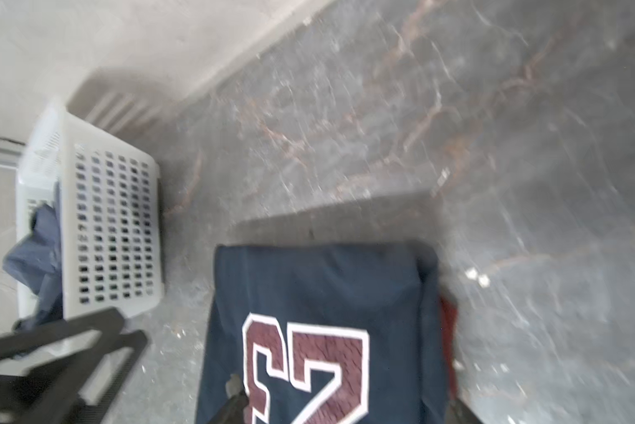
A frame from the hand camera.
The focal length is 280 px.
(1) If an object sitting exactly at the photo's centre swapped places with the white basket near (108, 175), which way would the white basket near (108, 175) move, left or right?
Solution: Right
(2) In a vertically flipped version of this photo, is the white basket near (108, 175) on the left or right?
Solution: Left
